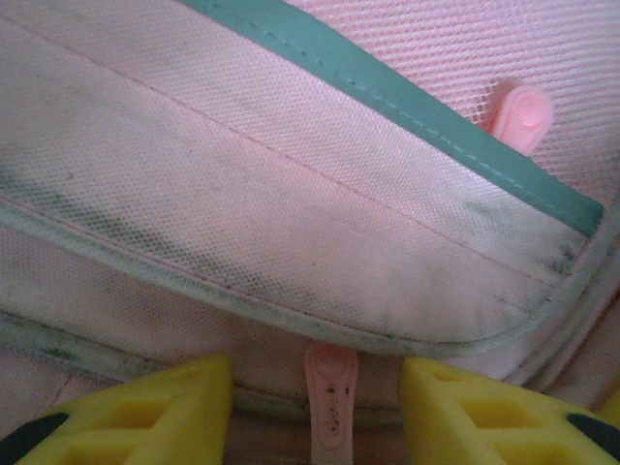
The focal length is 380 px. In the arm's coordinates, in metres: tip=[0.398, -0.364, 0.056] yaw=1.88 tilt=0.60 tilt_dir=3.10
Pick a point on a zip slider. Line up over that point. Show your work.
Zip slider: at (330, 363)
Going straight down, the gripper lands at: (313, 374)
Error right in the image ~ 0.004 m
Error up in the image ~ 0.003 m
Image right, in the arm's axes = (cos(yaw), sin(yaw)) = (cos(1.88), sin(1.88)) = (-0.304, 0.953)
Image up, in the arm's axes = (-sin(yaw), cos(yaw)) = (-0.953, -0.304)
Move = error right * image right + error up * image up = 0.004 * (-0.304, 0.953) + 0.003 * (-0.953, -0.304) = (-0.004, 0.003) m
New position = tip + move = (0.398, -0.364) + (-0.004, 0.003) = (0.394, -0.361) m
Distance to move = sqrt((-0.004)**2 + 0.003**2) = 0.005 m
Already lined up (within 0.02 m)? 0.005 < 0.02, so yes
